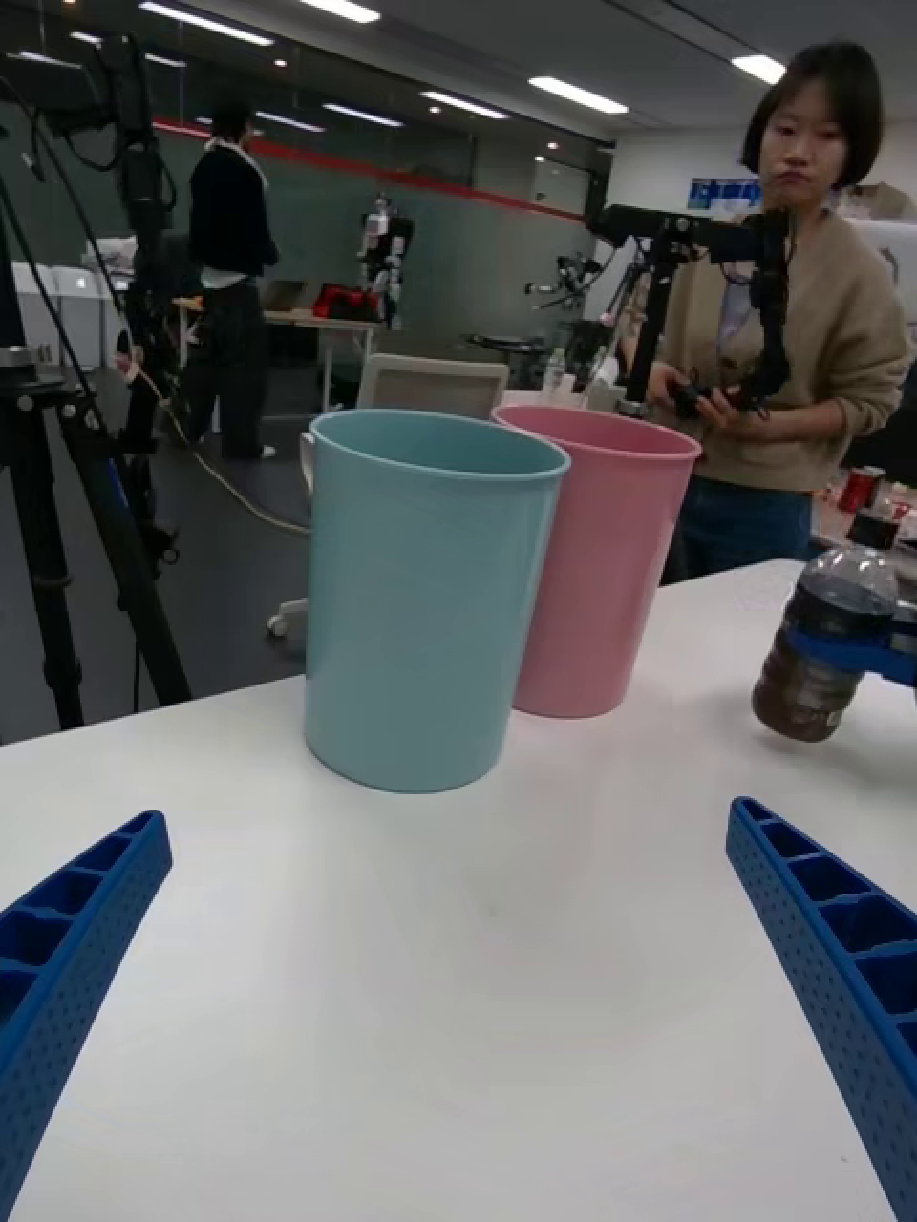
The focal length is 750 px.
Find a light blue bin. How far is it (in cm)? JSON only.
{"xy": [425, 575], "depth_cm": 39.5}
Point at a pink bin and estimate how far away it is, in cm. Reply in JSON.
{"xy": [616, 520], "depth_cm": 50.1}
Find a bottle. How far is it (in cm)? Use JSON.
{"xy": [860, 592], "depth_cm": 51.5}
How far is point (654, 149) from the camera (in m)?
5.621
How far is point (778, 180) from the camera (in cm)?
117.2
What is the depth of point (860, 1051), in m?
0.105
